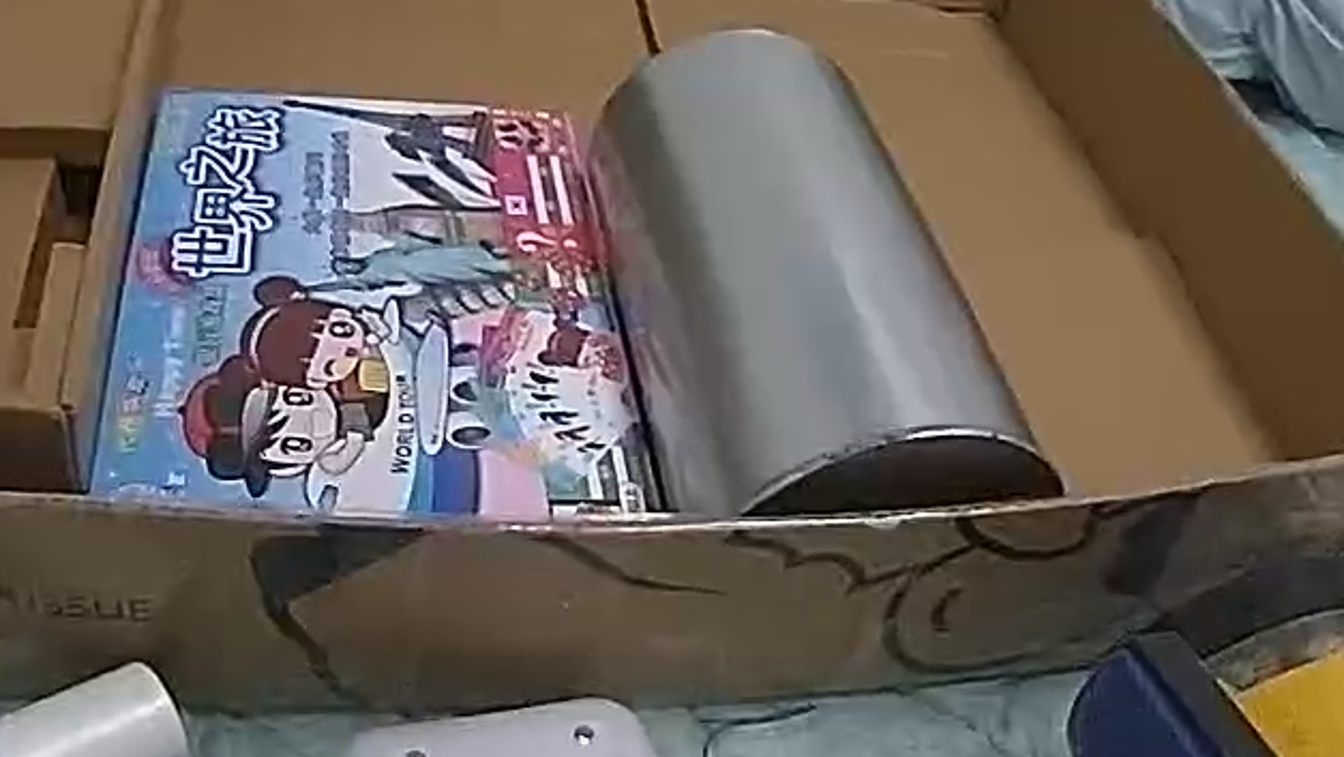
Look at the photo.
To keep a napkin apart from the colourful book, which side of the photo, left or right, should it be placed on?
right
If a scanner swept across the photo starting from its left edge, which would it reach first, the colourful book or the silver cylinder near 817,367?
the colourful book
